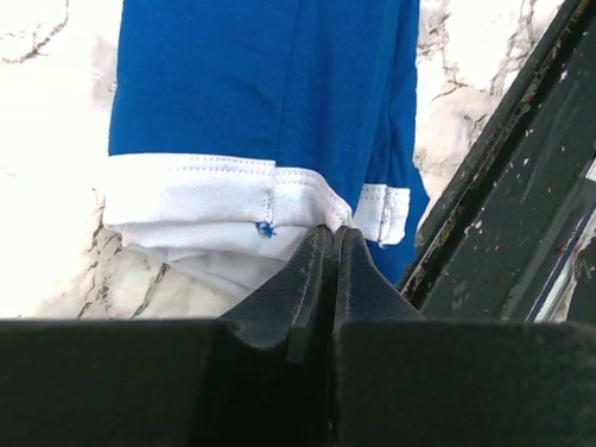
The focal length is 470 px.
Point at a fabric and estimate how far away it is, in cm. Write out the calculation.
Location: (265, 104)
Opposite edges: (116, 91), (414, 91)
Apparent size = 414 - 116 = 298 px
Physical size ≈ 9.8 cm
Depth = focal length × physical size / apparent size = 470 × 9.8 / 298 = 15.5 cm
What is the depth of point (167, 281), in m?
0.159
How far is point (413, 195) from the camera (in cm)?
16.6
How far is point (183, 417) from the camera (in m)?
0.030
